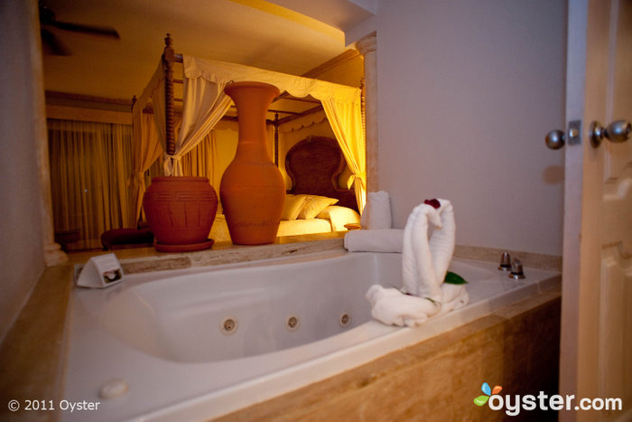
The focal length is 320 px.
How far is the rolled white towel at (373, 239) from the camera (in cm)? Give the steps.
Edge pixels: (343, 240), (402, 240)
Real size ≈ 32.9 cm
Apparent size = 402 − 343 = 59 px
Distance = focal length × real size / apparent size = 320 × 32.9 / 59 = 178.4 cm
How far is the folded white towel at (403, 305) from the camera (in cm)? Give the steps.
Edge pixels: (366, 292), (436, 314)
Real size ≈ 18.1 cm
Apparent size = √((436 − 366)² + (314 − 292)²) = 73 px
Distance = focal length × real size / apparent size = 320 × 18.1 / 73 = 79.3 cm
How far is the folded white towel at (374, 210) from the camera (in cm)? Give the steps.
Edge pixels: (378, 191), (378, 229)
Real size ≈ 25.3 cm
Apparent size = 229 − 191 = 38 px
Distance = focal length × real size / apparent size = 320 × 25.3 / 38 = 213.1 cm
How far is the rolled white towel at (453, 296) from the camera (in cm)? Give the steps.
Edge pixels: (445, 283), (445, 314)
Real size ≈ 8.7 cm
Apparent size = 314 − 283 = 31 px
Distance = focal length × real size / apparent size = 320 × 8.7 / 31 = 89.8 cm
